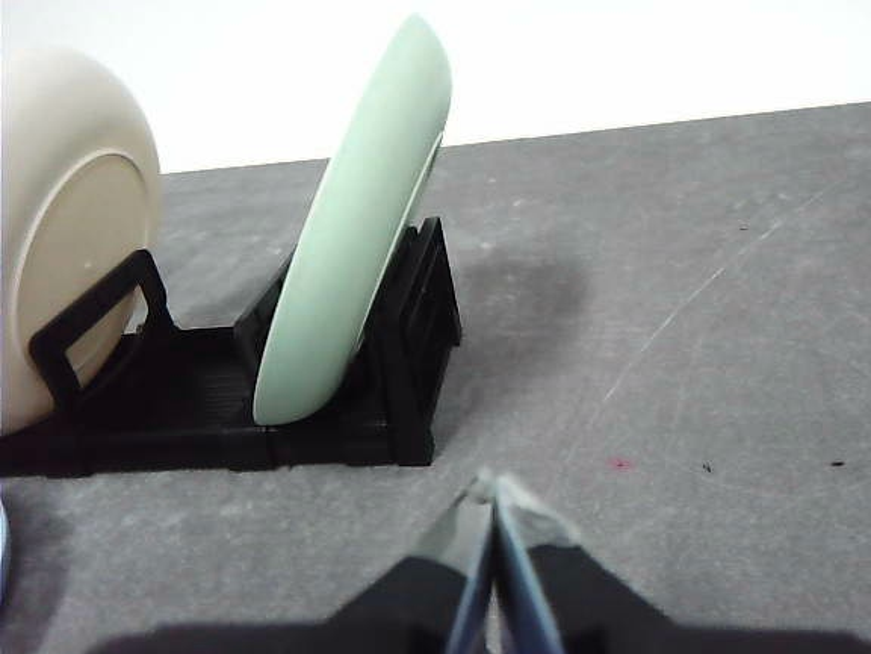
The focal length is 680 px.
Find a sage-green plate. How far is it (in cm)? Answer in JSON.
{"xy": [371, 185], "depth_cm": 23.9}
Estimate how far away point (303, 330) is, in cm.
24.3
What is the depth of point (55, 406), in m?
0.342
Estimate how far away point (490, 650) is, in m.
0.233
